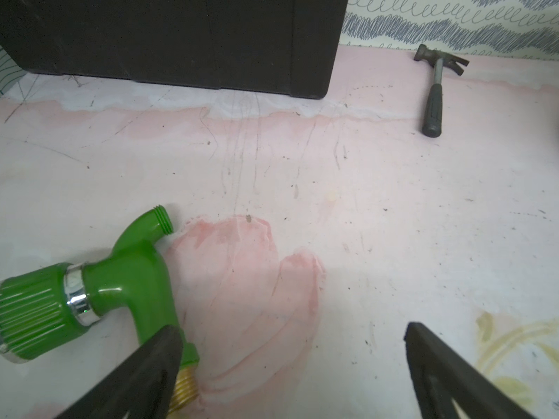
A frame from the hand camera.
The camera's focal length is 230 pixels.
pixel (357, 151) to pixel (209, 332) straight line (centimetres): 18
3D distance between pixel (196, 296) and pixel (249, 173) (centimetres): 10
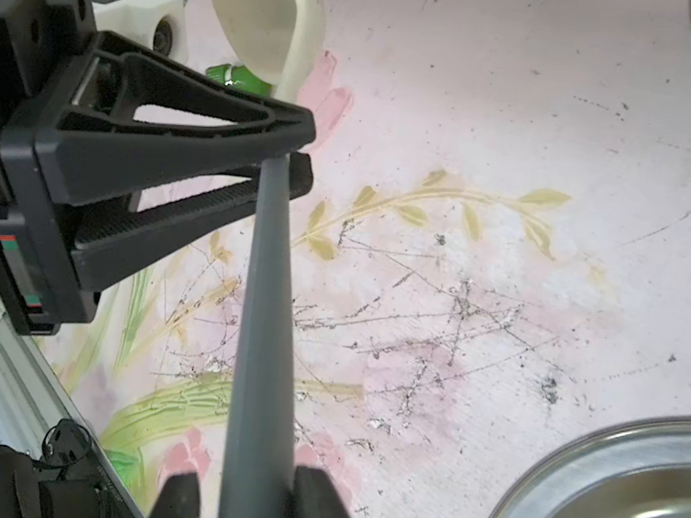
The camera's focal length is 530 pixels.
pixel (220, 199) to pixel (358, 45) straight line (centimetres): 36
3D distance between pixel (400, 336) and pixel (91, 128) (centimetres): 30
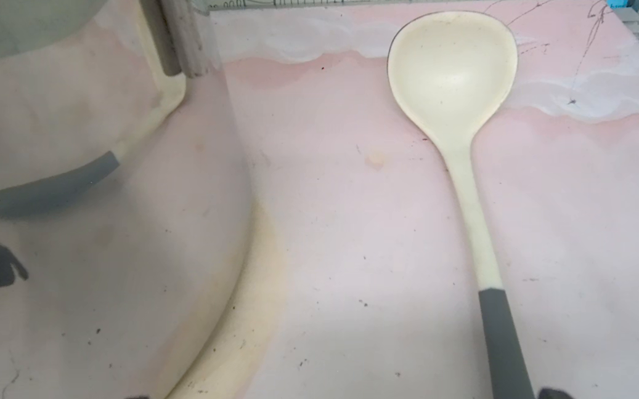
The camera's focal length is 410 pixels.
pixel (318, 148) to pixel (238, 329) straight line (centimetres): 11
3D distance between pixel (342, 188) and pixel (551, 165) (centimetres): 13
